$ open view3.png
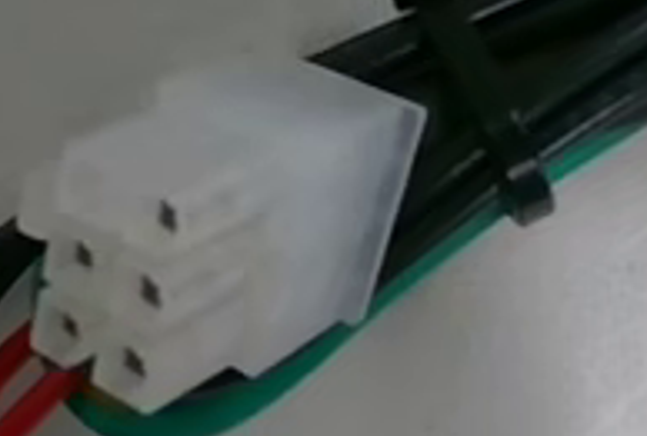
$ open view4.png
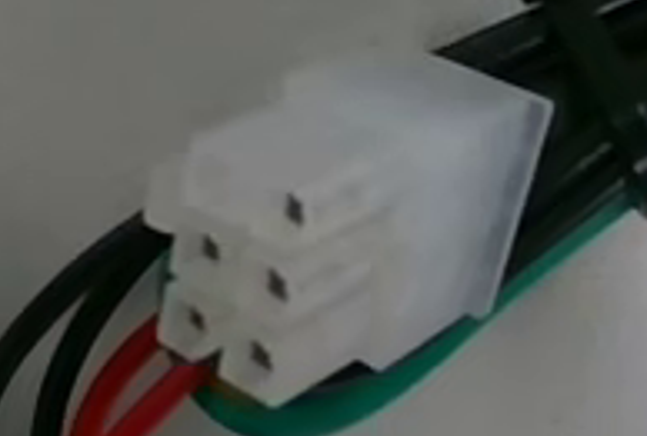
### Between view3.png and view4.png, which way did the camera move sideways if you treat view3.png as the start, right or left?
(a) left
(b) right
a

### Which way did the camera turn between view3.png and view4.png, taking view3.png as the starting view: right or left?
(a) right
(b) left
b

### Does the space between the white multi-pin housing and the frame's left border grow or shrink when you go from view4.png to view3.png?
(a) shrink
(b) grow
a

